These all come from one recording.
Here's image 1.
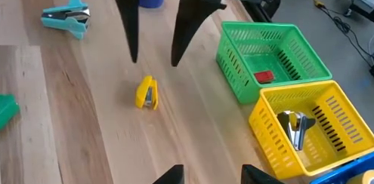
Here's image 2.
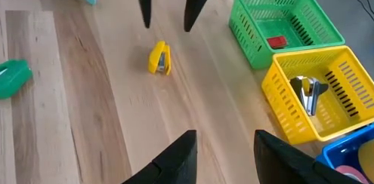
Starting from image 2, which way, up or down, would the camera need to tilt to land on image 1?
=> Up.
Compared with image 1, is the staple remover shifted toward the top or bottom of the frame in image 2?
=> Top.
